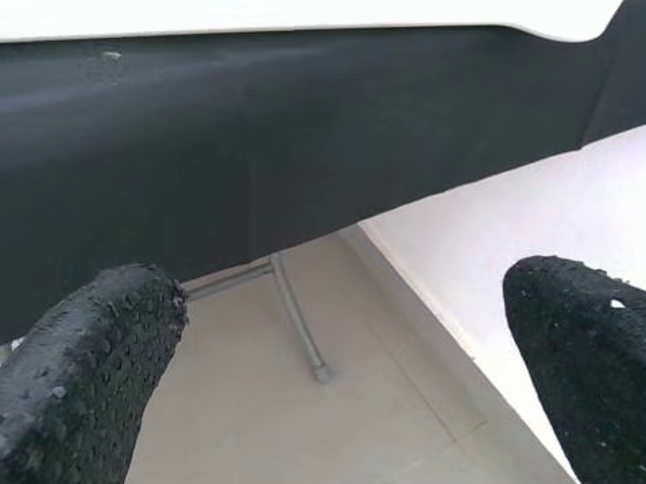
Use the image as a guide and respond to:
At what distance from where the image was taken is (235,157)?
0.224 m

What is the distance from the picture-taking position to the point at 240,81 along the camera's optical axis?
20.9cm

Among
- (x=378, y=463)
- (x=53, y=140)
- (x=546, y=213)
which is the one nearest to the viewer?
(x=53, y=140)

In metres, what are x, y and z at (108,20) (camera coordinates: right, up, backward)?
(-0.082, 0.084, -0.202)

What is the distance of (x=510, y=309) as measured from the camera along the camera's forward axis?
0.333 ft

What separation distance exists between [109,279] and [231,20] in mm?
165

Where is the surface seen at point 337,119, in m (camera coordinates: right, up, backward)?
(0.006, 0.053, -0.235)

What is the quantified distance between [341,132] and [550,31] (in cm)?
10.9

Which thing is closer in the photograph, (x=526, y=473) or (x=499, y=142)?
(x=499, y=142)

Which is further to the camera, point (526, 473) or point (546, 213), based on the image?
point (526, 473)

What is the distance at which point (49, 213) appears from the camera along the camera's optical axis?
0.659 feet

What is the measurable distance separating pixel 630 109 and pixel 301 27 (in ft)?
0.715

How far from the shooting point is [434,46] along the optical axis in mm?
241

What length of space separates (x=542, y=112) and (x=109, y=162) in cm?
21.8

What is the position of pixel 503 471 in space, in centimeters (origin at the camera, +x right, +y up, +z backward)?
(29.1, -37.0, -89.7)

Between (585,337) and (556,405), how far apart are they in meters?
0.015

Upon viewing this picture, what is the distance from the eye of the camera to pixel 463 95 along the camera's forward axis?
0.259 m

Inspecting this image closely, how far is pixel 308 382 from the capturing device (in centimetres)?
92.8

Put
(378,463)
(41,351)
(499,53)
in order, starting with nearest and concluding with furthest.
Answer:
(41,351) → (499,53) → (378,463)

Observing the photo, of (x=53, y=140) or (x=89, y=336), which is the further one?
(x=53, y=140)

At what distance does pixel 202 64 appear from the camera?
20.7cm

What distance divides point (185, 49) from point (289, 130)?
0.052 m

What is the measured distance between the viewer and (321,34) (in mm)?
228
